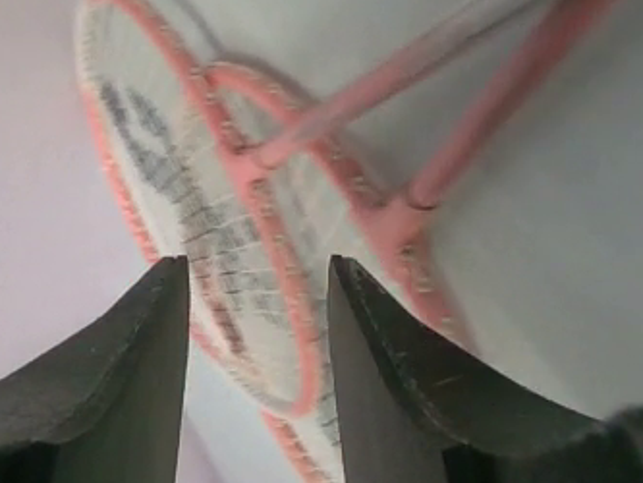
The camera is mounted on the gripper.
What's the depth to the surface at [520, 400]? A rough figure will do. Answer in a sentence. The surface at [520, 400] sits 8 centimetres from the camera.
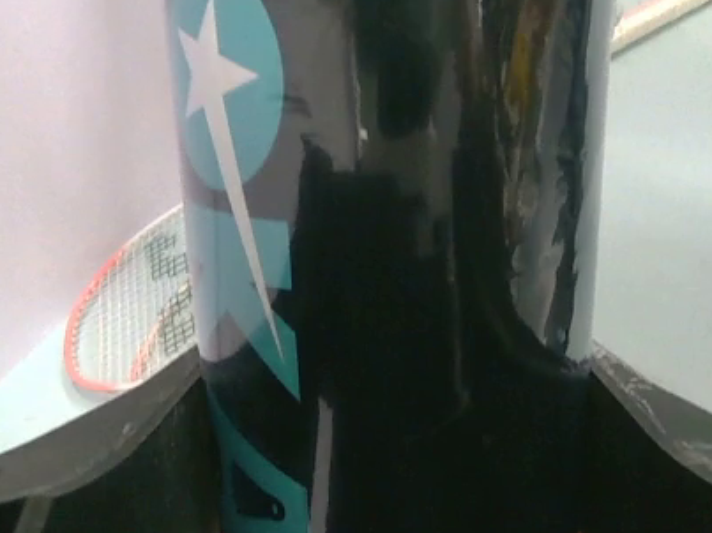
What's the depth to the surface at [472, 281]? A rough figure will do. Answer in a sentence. The surface at [472, 281] sits 9 centimetres from the camera.
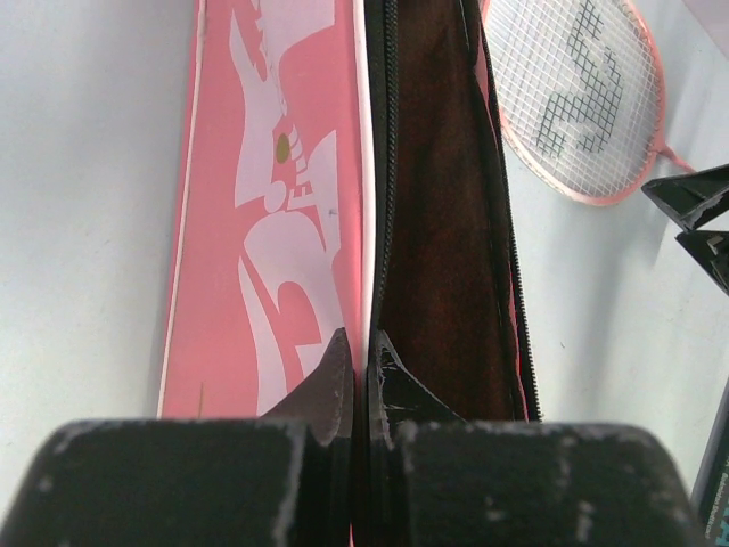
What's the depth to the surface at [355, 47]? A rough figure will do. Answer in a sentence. The surface at [355, 47] sits 13 centimetres from the camera.
